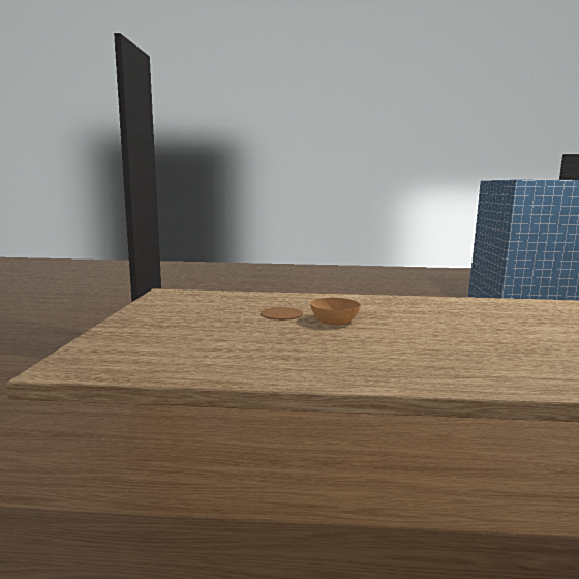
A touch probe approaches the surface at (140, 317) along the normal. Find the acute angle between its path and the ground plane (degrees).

Approximately 90°

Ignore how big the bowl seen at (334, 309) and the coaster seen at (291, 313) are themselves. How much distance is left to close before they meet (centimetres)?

Approximately 3.3 cm

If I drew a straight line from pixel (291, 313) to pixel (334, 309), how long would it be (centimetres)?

Approximately 10.4 cm

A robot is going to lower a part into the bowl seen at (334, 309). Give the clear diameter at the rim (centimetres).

Approximately 11.2 cm

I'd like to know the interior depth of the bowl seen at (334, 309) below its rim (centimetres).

Approximately 3.6 cm

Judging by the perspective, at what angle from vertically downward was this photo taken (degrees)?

Approximately 77°

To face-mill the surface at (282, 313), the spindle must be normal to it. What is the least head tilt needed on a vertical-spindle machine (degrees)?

Approximately 1°

